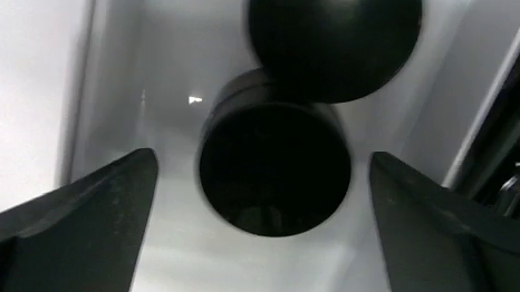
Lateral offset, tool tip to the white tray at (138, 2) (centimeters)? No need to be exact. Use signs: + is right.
-4
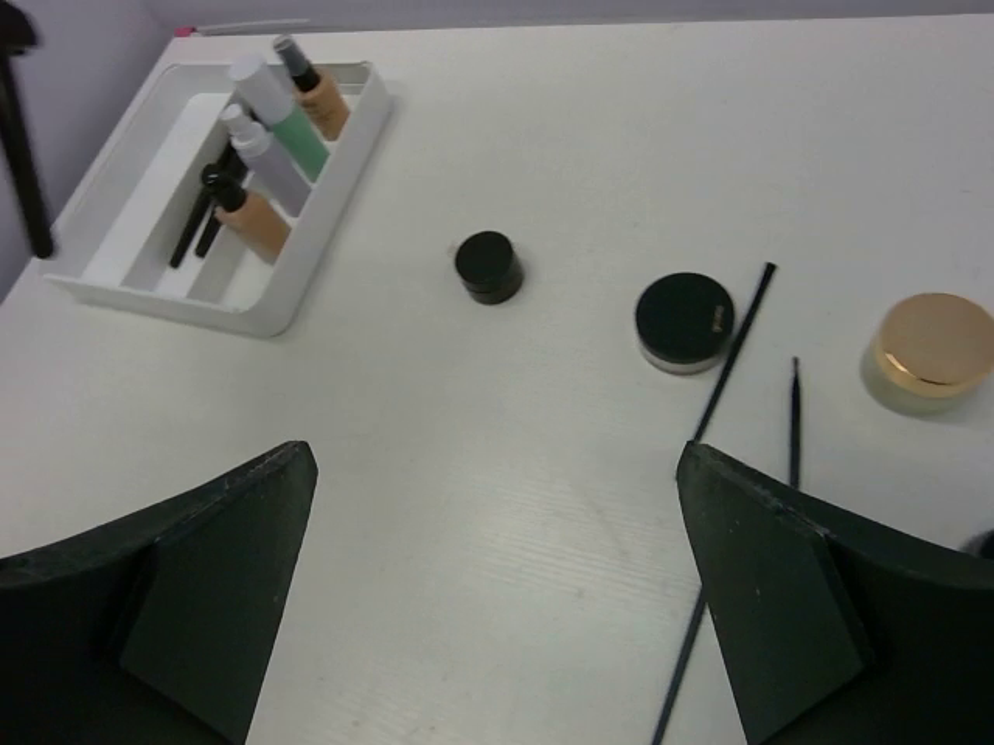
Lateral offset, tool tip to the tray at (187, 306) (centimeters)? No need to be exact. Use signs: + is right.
-25
